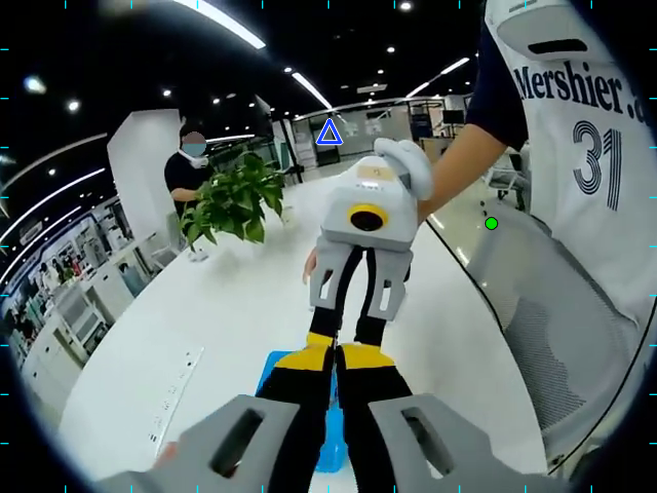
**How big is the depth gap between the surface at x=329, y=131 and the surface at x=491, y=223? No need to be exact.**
504 centimetres

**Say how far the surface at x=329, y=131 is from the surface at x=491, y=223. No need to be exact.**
596 centimetres

